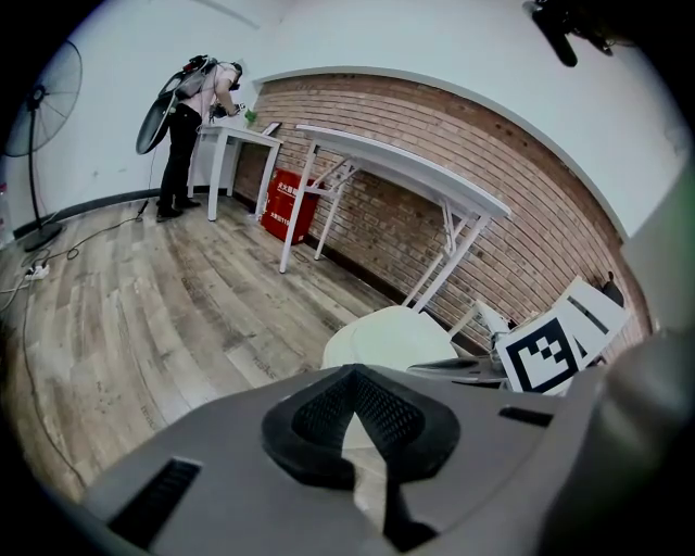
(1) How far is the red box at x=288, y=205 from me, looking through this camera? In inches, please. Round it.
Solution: 44
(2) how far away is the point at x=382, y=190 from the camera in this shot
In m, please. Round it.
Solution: 0.98
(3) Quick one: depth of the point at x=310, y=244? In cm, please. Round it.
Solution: 137
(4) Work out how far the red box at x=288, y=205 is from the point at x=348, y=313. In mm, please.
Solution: 885
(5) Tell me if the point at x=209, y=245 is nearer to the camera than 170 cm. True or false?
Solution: true
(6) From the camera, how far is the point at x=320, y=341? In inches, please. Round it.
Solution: 26
